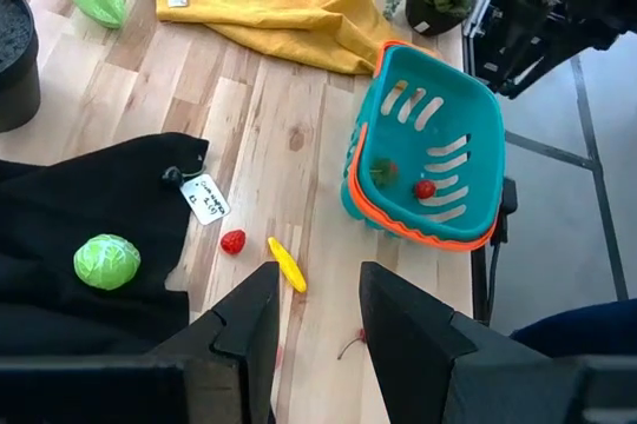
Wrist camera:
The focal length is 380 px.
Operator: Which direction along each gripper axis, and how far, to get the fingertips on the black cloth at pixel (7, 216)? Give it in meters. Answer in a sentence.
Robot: It's 0.262 metres left, 0.060 metres down and 0.217 metres forward in the gripper's frame.
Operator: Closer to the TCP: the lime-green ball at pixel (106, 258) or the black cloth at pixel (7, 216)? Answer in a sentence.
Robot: The lime-green ball is the nearer one.
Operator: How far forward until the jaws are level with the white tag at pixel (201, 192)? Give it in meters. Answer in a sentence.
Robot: It's 0.296 metres.
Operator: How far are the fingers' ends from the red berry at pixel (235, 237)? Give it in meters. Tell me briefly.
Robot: Around 0.287 metres, I'd say.
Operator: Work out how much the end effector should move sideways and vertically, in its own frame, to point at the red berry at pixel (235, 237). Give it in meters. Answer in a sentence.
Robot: To center the red berry at pixel (235, 237) on the tool axis, the gripper moves 0.068 metres left and 0.098 metres down.
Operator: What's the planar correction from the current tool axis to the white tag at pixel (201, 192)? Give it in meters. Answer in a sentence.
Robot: The in-plane displacement from the gripper axis to the white tag at pixel (201, 192) amounts to 0.108 metres left and 0.061 metres down.
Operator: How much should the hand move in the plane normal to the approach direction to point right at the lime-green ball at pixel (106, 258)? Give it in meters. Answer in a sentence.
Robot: It's 0.166 metres left and 0.088 metres down.
